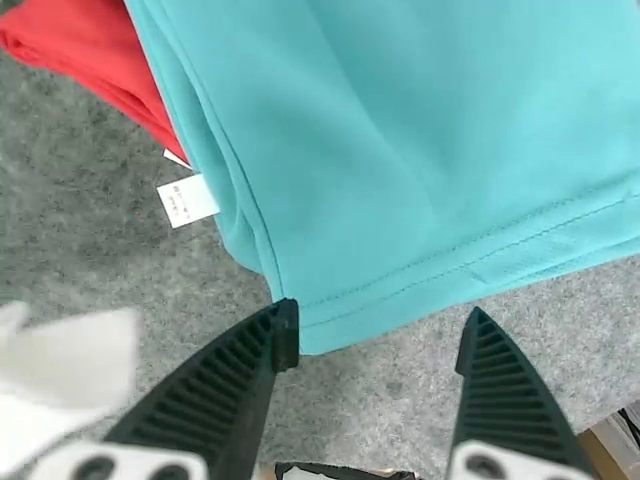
Question: is the small white tag seen at (x=187, y=199) over 0.036 meters wide
Answer: no

Question: How far back from the lens is the small white tag seen at (x=187, y=199), in meters?
Answer: 0.143 meters

